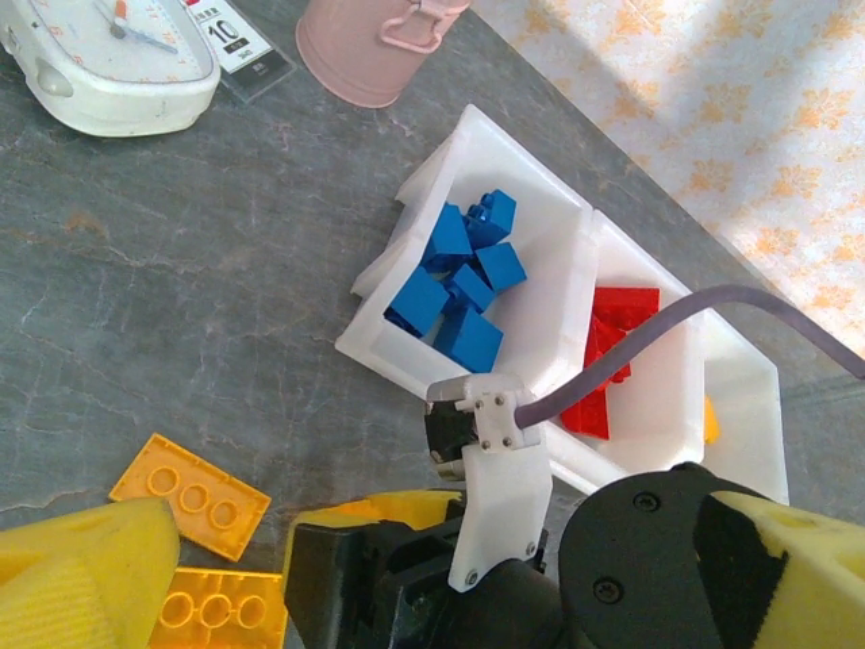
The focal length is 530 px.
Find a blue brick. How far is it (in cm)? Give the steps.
Pixel: (449, 249)
Edges: (439, 272), (462, 217)
Apparent size = √((462 − 439)² + (272 − 217)²) = 60 px
Real size ≈ 4.1 cm
Depth = focal length × real size / apparent size = 530 × 4.1 / 60 = 36.2 cm
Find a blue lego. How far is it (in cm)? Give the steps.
Pixel: (469, 338)
Edges: (444, 322), (496, 356)
Apparent size = √((496 − 444)² + (356 − 322)²) = 62 px
Real size ≈ 4.2 cm
Depth = focal length × real size / apparent size = 530 × 4.2 / 62 = 35.9 cm
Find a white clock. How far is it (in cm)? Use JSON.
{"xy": [118, 68], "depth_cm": 26.6}
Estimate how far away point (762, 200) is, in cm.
66.1
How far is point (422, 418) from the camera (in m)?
0.341
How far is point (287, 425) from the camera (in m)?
0.292
